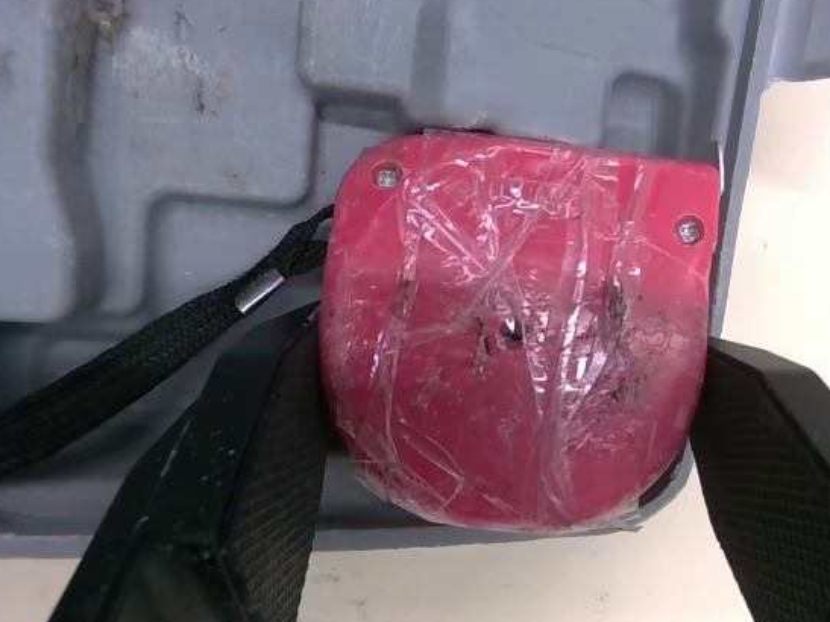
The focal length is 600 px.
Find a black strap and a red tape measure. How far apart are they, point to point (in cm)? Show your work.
Black strap: at (161, 361), depth ≈ 8.7 cm
Red tape measure: at (510, 384), depth ≈ 8.2 cm
Offset in the image plane ≈ 5.1 cm
Depth offset = 8.7 − 8.2 = 0.5 cm
Distance = √(offset in the image plane² + depth offset²) = √(5.1² + 0.5²) = 5.1 cm
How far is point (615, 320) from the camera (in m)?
0.084
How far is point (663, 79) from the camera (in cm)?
10.4
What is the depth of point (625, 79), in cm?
10.2
